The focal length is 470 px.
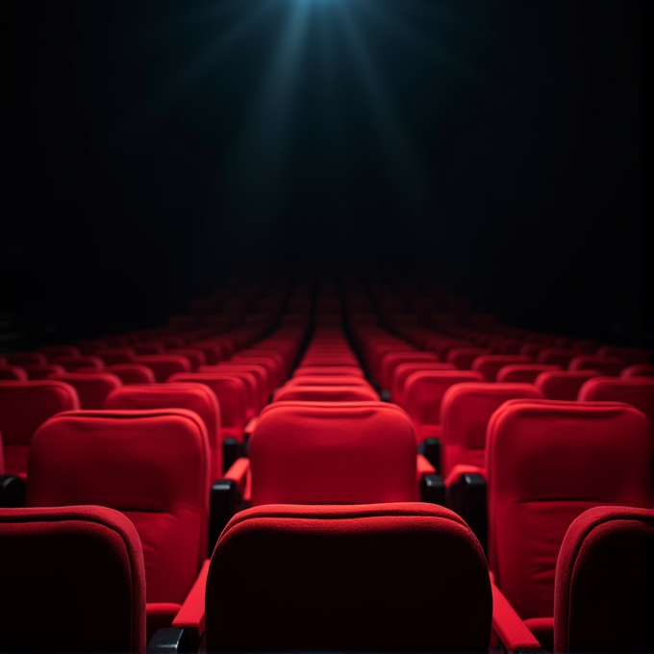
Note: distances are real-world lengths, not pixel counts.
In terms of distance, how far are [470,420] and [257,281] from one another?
435 inches

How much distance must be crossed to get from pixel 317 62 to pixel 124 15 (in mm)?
7259

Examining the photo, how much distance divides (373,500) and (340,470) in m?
0.12

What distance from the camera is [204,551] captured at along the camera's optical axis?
1330 mm

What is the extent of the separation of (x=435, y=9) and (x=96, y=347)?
35.2 ft

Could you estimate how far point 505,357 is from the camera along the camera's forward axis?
324 centimetres

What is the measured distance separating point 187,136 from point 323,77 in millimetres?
5125

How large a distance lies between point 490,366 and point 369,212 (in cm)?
1414

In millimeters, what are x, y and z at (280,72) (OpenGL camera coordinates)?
(-1415, 7719, -14398)

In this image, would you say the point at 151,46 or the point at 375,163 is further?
the point at 375,163

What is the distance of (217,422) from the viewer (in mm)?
1916

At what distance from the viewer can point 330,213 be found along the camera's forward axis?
1669cm

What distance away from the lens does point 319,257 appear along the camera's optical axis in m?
16.1

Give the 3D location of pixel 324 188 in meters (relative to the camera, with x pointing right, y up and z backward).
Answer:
(-0.08, 4.83, -16.61)

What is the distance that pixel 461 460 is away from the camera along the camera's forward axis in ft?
6.31

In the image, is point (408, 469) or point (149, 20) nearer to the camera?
point (408, 469)

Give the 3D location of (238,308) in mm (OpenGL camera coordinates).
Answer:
(-1830, 390, -9867)

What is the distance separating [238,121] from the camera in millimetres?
14711

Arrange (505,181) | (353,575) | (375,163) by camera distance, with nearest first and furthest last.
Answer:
(353,575), (505,181), (375,163)

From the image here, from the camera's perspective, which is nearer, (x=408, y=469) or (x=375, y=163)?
(x=408, y=469)

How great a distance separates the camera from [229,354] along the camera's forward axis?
4.99 m

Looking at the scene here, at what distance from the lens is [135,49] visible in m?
9.81

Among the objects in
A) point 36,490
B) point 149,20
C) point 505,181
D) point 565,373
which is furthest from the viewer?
point 505,181
